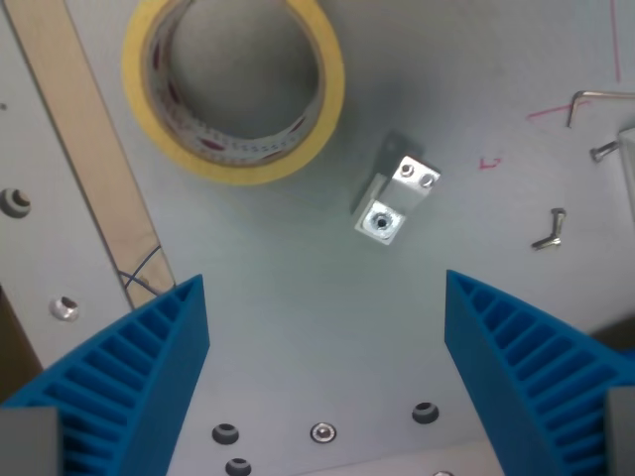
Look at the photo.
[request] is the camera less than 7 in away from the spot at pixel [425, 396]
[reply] nope
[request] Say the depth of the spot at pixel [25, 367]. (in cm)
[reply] 39.2 cm
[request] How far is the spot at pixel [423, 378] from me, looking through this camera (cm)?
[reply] 40.1 cm
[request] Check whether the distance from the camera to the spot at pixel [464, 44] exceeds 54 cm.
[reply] nope
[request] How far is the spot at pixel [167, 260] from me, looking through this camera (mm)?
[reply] 363 mm
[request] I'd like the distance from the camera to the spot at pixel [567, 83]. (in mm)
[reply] 325 mm
